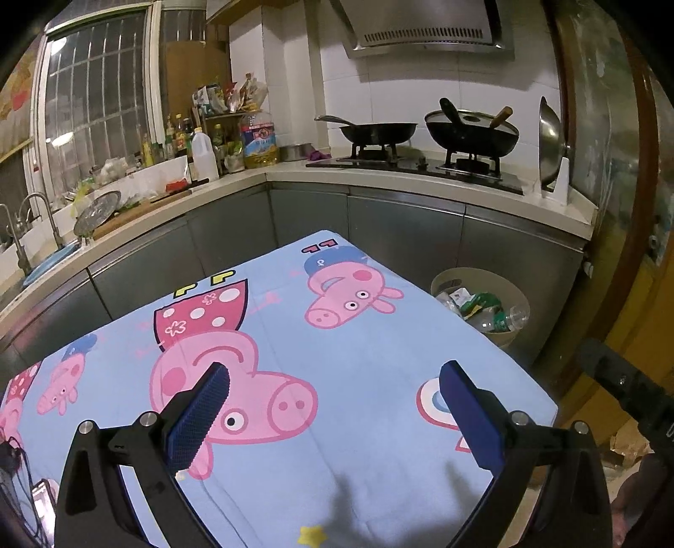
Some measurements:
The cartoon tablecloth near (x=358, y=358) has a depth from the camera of 33 cm.
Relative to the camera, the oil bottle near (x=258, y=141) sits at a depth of 102 cm.
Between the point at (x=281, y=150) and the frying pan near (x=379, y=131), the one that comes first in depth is the frying pan near (x=379, y=131).
